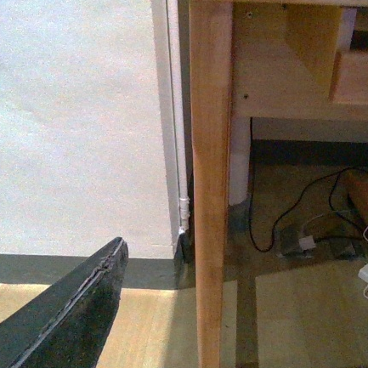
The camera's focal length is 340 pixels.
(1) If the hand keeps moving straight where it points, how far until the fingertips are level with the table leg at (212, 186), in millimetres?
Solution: approx. 258mm
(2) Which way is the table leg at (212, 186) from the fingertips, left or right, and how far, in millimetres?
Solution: 30mm left
